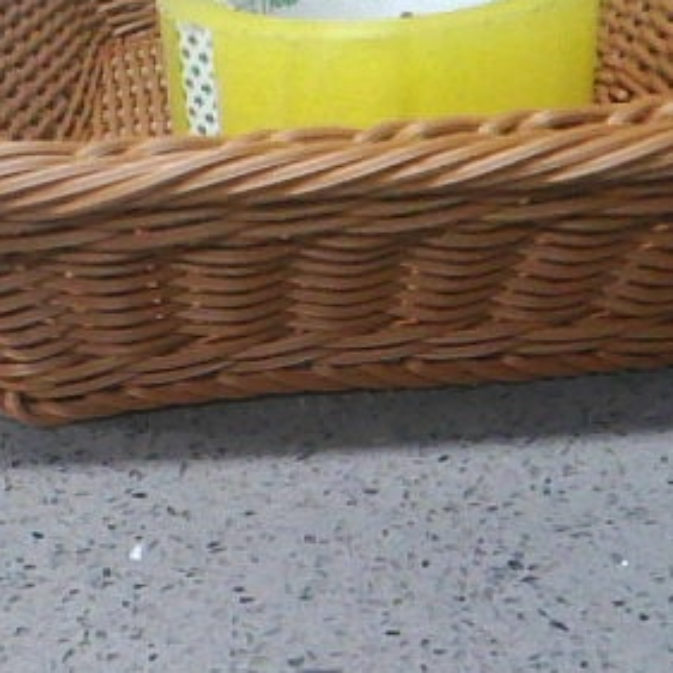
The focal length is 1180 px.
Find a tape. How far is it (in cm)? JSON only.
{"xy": [384, 37], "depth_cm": 25.6}
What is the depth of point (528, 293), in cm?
23.0
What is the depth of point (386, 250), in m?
0.215
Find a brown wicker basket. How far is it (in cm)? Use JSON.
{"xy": [386, 243], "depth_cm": 21.3}
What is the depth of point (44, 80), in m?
0.376
